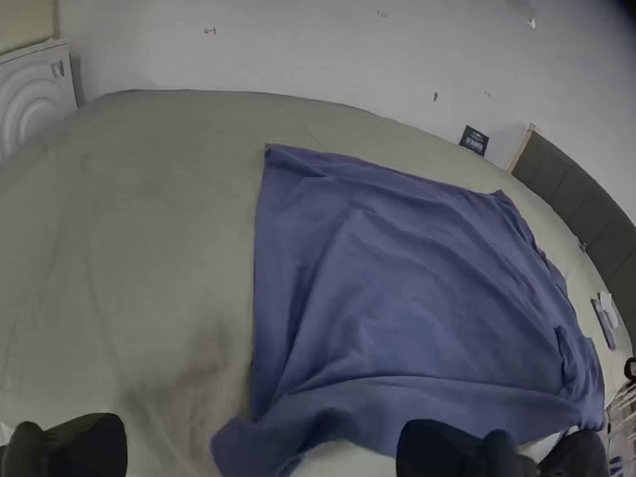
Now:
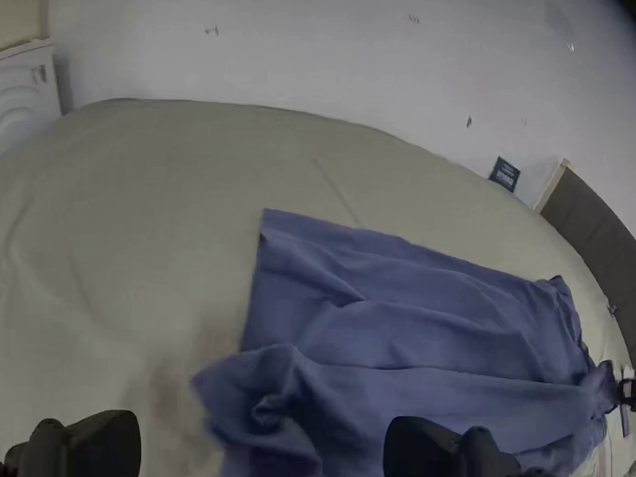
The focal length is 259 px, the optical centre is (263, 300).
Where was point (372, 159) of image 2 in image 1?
[344, 124]
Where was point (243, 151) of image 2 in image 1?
[246, 120]
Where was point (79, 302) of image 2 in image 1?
[157, 185]
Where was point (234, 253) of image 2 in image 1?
[250, 163]
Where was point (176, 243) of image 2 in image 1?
[214, 160]
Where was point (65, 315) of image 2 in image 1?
[148, 190]
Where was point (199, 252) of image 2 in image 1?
[229, 163]
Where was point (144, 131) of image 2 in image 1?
[165, 110]
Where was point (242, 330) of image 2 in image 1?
[260, 190]
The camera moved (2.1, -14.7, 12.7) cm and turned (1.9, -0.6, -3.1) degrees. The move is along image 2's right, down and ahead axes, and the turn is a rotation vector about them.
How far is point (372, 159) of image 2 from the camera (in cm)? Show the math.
Same point in image 1: (344, 124)
Lens distortion: too large to triangulate
Depth ≈ 46.6 cm
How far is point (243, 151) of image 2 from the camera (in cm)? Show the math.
Same point in image 1: (246, 120)
Lens distortion: too large to triangulate
Depth ≈ 37.8 cm
